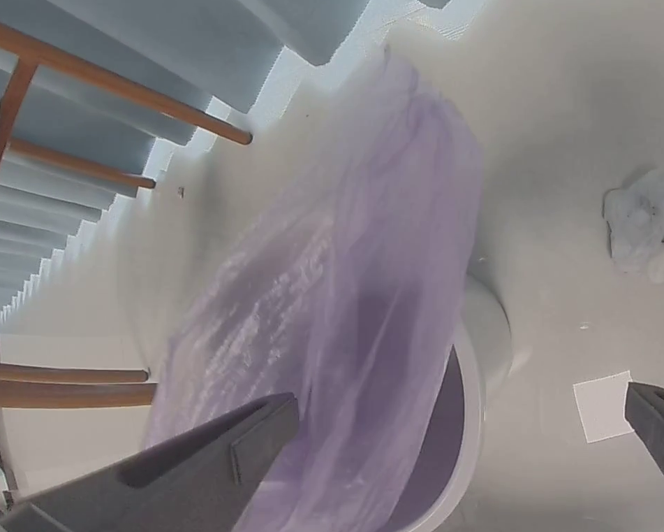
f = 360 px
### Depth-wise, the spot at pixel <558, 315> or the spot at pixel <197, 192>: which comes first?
The spot at pixel <558, 315>.

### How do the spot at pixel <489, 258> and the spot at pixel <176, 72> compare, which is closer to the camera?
The spot at pixel <489, 258>.

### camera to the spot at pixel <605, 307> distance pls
12 inches.

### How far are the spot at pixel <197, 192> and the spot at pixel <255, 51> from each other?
10 inches.

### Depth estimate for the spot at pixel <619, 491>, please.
11 inches.

